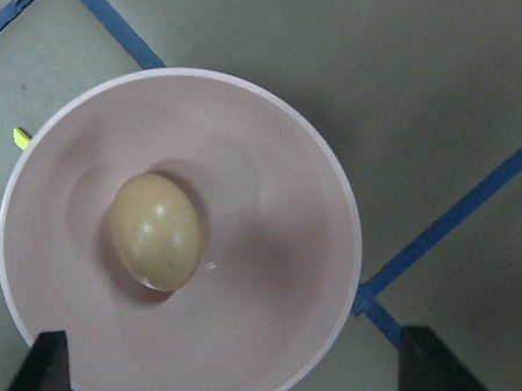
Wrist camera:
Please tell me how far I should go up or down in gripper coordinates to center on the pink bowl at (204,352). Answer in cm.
Go 5.0 cm down.

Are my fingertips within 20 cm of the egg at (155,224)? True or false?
True

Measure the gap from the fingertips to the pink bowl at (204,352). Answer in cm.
10.5 cm in a straight line.

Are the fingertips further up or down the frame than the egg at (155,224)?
The fingertips are further down in the frame.

